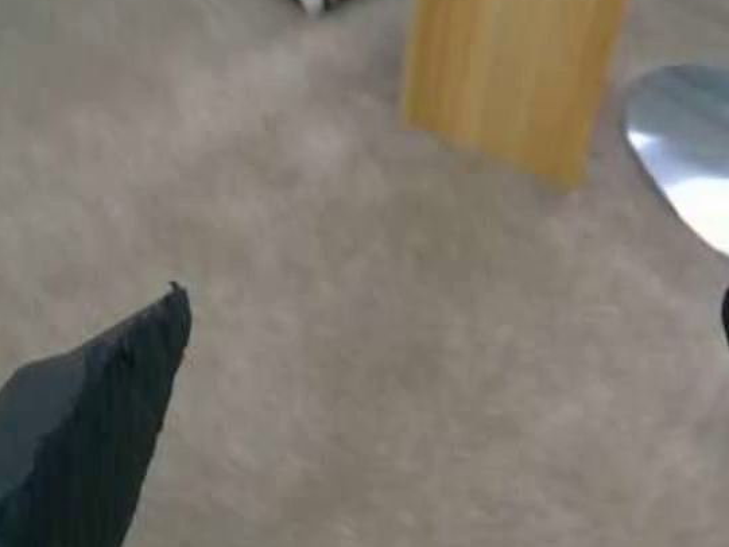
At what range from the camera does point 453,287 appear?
63.3cm

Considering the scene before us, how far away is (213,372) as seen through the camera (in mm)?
527

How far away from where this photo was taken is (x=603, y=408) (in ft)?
1.80

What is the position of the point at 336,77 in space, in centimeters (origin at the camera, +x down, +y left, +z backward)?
(-19.5, 3.4, -88.6)

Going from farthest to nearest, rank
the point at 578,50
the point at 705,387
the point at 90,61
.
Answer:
the point at 90,61, the point at 578,50, the point at 705,387

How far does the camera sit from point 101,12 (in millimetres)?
929

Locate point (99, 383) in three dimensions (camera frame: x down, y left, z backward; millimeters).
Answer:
(11, 36, -92)

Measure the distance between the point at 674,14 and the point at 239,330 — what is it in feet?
3.42

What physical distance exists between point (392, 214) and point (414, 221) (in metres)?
0.02

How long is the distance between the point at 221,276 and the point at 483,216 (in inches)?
11.34

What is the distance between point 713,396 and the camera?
0.57m

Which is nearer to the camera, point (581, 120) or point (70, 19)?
point (581, 120)

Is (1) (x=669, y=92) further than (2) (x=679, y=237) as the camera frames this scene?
Yes

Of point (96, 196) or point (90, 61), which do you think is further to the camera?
point (90, 61)

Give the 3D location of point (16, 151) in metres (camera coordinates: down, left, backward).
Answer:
(-0.092, 0.352, -0.694)

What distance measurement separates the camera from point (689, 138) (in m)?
0.87

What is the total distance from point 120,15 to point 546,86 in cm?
58.2

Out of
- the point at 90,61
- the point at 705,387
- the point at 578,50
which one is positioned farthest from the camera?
the point at 90,61

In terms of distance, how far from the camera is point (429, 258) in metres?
0.66

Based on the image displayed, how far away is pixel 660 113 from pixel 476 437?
0.59m

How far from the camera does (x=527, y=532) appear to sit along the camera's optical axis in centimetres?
46.1

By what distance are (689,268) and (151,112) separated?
0.62 meters

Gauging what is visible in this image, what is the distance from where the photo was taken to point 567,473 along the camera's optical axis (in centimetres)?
50.0
